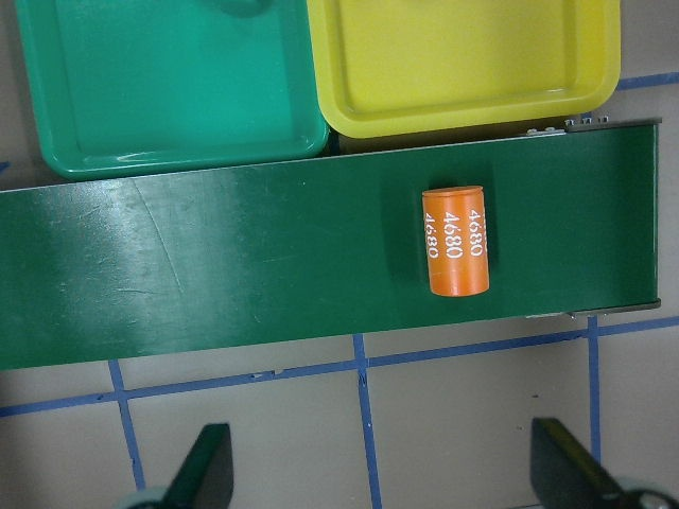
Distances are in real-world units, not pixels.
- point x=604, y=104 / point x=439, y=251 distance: 23 cm
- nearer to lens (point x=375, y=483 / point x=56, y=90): point x=56, y=90
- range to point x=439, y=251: 38 cm
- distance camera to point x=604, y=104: 46 cm
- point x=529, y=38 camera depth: 44 cm
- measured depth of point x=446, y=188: 40 cm
